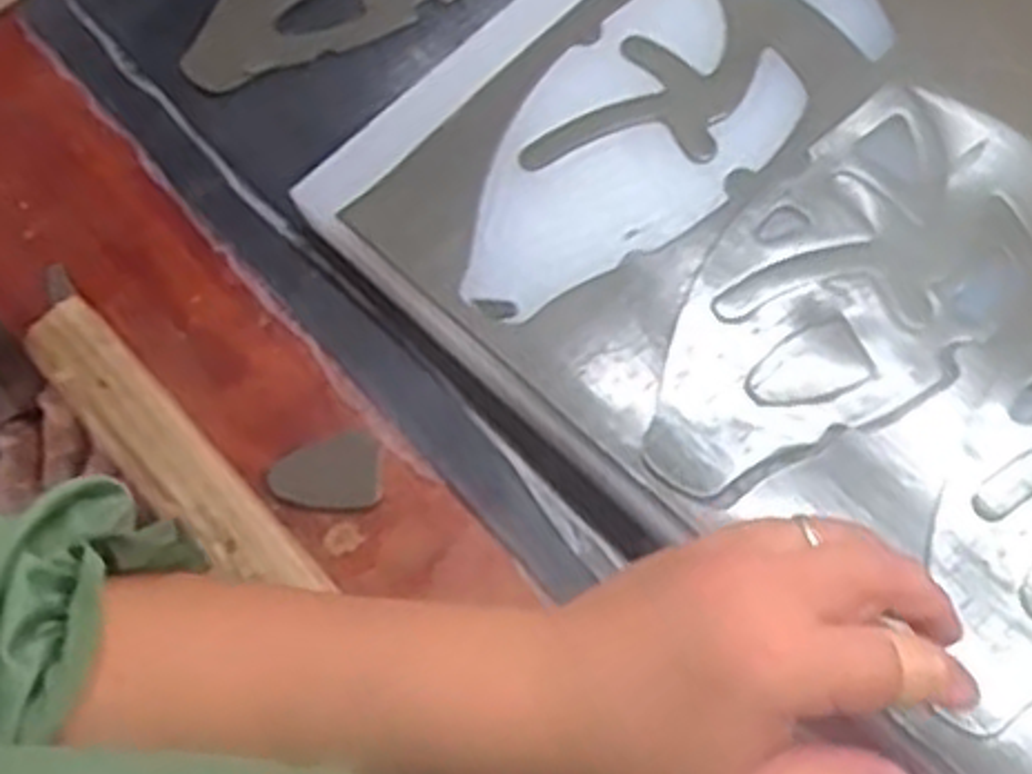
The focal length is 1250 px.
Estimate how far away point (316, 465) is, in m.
0.518
